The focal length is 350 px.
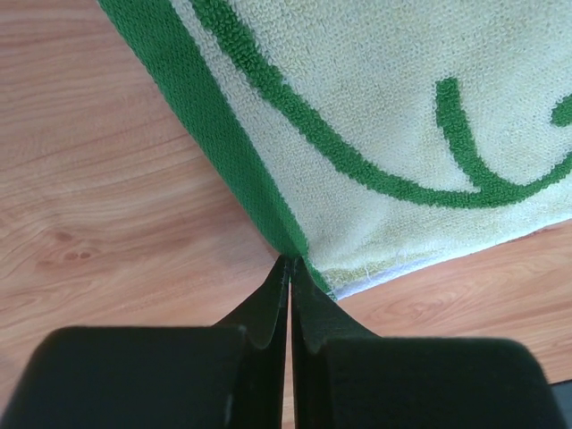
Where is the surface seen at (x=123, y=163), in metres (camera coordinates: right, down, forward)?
(-0.055, -0.018, 0.113)

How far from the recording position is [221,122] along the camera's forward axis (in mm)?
105

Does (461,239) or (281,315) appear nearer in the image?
(281,315)

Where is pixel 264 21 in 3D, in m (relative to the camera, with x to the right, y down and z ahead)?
(-0.007, -0.050, 0.088)

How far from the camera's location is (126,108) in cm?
10.1

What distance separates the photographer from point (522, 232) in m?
0.150

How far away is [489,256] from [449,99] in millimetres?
93

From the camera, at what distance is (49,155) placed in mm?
109

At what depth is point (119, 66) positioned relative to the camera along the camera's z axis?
94 millimetres

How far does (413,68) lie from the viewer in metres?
0.099

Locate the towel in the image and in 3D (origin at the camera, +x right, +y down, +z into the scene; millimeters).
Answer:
(401, 107), at (34, -34, 107)

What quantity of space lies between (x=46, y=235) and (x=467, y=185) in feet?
0.521

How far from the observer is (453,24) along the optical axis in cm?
9.3

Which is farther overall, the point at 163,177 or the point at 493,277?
the point at 493,277

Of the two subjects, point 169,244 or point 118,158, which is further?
point 169,244

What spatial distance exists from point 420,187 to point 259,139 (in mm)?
61

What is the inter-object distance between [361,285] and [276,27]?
113 millimetres

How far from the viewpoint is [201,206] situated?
0.419ft
